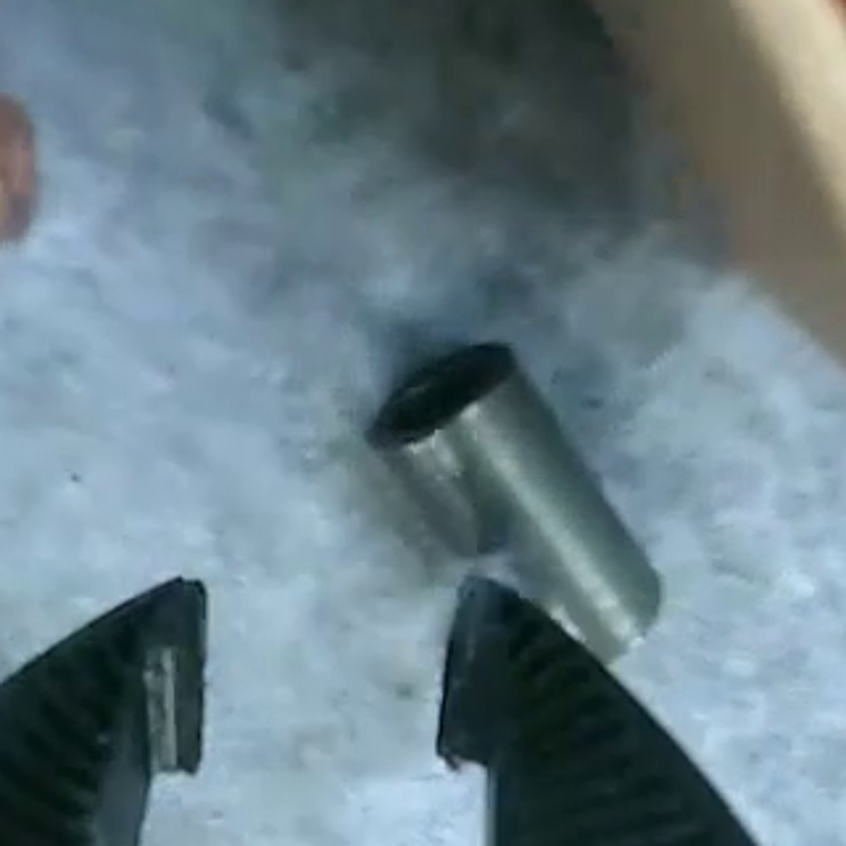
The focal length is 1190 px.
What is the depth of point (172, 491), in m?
0.14
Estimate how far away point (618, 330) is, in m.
0.13
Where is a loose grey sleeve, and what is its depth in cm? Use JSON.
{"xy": [517, 502], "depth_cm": 12.3}
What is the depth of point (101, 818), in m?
0.09
